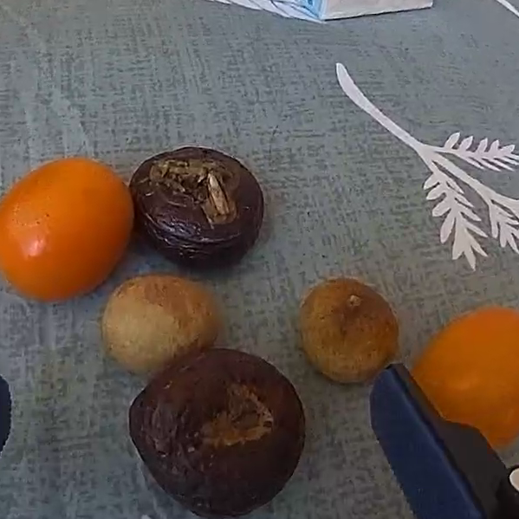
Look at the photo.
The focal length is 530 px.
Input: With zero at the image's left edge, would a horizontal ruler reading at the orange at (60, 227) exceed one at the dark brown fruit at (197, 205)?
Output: no
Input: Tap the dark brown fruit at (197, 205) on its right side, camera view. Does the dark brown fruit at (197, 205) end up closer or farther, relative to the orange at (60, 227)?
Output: closer
